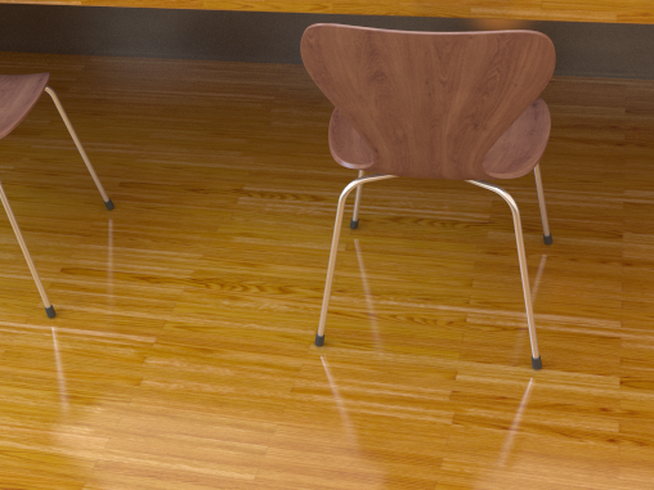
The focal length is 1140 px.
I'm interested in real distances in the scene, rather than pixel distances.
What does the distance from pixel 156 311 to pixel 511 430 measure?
753 millimetres

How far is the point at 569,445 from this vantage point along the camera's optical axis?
6.51ft

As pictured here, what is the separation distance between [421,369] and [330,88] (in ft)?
1.95

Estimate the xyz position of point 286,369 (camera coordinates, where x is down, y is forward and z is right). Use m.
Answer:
(0.24, 2.16, -0.08)

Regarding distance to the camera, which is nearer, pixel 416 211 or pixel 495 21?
pixel 416 211

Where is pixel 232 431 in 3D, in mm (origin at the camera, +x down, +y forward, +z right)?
(337, 2049, -171)

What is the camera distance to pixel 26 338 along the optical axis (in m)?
2.27

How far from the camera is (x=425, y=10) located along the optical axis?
202 centimetres

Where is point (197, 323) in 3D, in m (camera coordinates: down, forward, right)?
(0.16, 2.27, -0.26)

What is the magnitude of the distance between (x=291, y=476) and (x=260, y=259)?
587 millimetres

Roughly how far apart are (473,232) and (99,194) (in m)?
0.86

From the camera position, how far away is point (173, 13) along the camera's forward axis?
2.99 meters

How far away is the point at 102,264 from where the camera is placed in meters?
2.43

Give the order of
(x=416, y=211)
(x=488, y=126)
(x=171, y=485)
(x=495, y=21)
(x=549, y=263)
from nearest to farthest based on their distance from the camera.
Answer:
(x=488, y=126), (x=171, y=485), (x=549, y=263), (x=416, y=211), (x=495, y=21)

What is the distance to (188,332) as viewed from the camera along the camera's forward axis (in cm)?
225

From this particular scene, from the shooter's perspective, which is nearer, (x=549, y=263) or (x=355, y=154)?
(x=355, y=154)

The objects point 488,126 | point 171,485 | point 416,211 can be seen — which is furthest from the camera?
point 416,211

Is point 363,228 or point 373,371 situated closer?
point 373,371

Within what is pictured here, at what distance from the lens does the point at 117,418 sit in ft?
6.85

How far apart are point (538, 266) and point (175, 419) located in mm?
802

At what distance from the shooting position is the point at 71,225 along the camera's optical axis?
8.34 feet

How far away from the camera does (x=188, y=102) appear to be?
9.53ft

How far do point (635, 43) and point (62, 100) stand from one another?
1.44 metres
